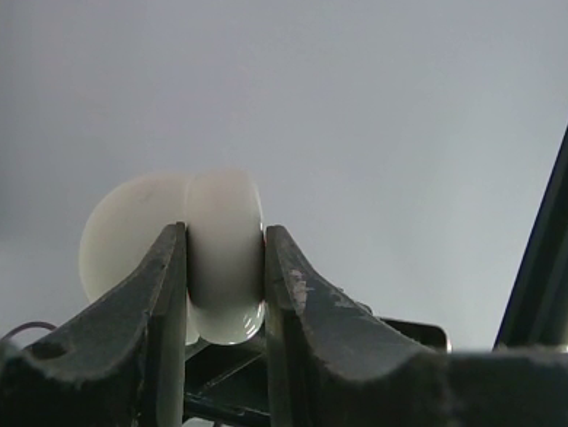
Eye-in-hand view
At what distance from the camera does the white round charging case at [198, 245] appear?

about 13.4 cm

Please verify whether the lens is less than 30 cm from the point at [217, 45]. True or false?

false

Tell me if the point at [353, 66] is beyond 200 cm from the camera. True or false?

false

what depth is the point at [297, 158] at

about 86.5 cm

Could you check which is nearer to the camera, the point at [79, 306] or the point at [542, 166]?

the point at [79, 306]

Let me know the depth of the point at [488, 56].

about 89.4 cm

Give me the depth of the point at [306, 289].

about 10.1 cm

